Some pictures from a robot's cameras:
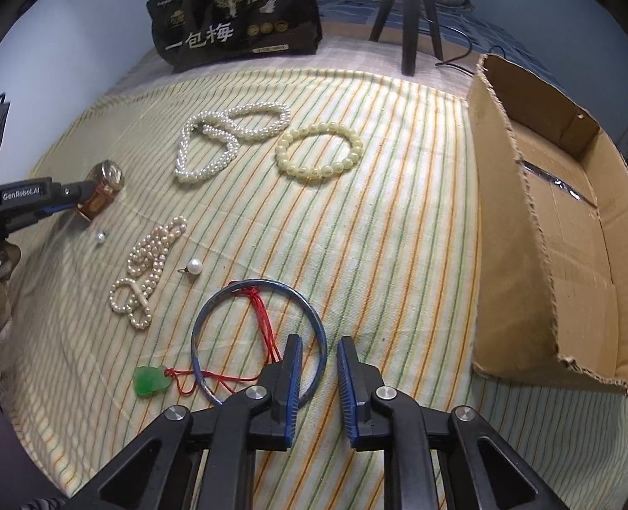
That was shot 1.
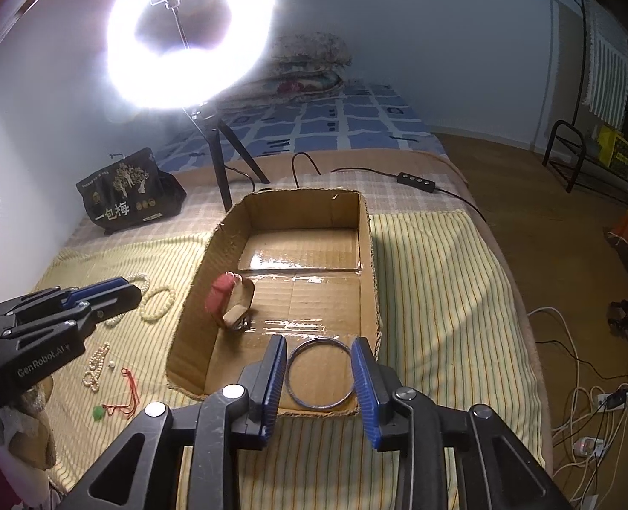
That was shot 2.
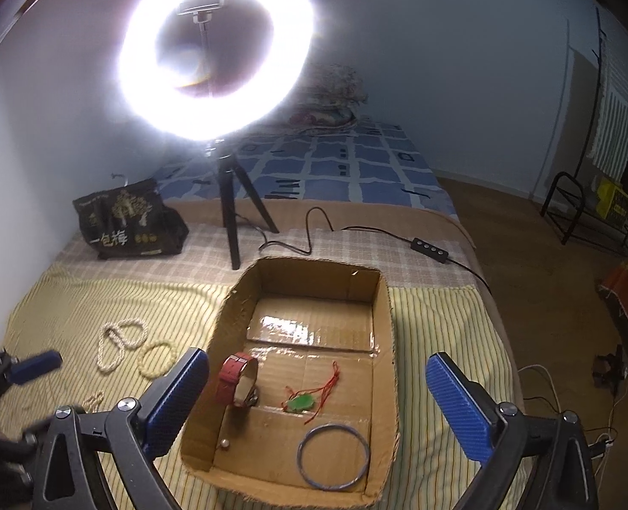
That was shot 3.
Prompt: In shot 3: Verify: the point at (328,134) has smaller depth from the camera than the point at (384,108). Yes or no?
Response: Yes

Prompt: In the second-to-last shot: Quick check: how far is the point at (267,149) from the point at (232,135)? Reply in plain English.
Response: Straight line: 250 mm.

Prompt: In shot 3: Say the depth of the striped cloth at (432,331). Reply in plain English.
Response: Estimated at 308 mm.

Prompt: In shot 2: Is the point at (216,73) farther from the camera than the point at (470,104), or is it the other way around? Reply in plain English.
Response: It's the point at (470,104).

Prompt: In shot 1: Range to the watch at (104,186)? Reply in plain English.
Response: About 166 mm.

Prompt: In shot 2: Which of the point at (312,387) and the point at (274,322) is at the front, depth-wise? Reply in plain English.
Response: Should be the point at (312,387).

